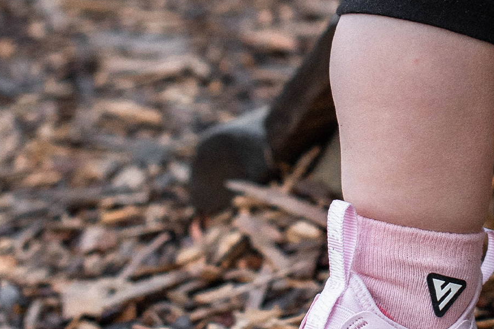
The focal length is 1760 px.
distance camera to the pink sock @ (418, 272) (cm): 74
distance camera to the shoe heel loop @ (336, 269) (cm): 74
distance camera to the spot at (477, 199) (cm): 74
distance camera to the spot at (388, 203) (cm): 73
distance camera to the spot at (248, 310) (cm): 97
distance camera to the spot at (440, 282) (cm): 74
